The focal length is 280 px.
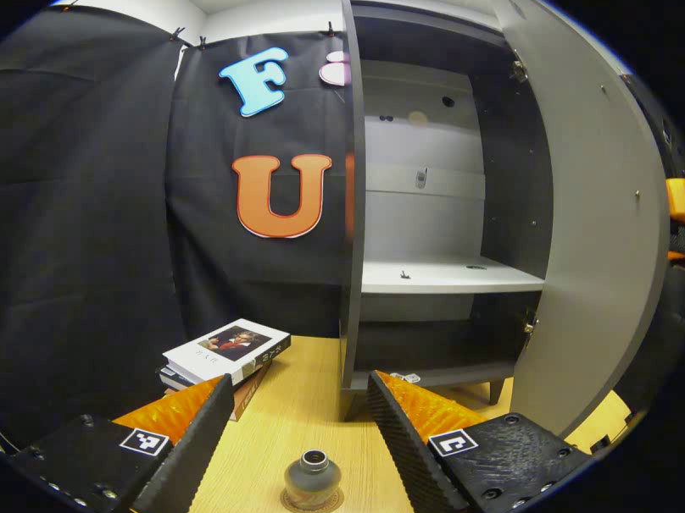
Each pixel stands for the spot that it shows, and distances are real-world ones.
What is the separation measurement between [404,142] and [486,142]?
224 mm

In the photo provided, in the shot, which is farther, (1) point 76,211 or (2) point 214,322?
(2) point 214,322

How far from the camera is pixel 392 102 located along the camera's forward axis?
22.29 inches

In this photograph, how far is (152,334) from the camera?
68.7 centimetres

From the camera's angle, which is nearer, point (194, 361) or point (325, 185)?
point (194, 361)

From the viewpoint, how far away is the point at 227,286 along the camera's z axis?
2.638 feet

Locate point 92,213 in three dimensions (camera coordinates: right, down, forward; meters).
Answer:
(-0.659, -0.138, 0.486)

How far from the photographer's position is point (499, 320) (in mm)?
522

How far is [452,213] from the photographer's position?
61.7 centimetres

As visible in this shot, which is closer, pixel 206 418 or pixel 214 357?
pixel 206 418

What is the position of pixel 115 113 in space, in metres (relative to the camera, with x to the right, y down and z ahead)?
(-0.636, -0.489, 0.469)

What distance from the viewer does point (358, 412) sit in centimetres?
46.2

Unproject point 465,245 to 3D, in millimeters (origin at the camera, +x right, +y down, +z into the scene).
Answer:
(313, -31, 635)

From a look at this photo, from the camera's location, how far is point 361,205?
1.083ft

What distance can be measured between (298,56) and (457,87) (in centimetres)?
57.0

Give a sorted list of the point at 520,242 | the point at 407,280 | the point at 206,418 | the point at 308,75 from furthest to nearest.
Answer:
the point at 308,75 > the point at 520,242 > the point at 407,280 > the point at 206,418

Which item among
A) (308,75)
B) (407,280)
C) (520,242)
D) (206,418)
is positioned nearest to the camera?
(206,418)

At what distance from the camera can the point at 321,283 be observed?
0.804 metres

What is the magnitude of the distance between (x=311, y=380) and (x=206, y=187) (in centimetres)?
70.5

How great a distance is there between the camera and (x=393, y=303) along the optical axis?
0.630 meters

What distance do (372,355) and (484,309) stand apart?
0.319 metres

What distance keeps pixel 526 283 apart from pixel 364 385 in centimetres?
32.4

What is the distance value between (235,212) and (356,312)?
589 mm
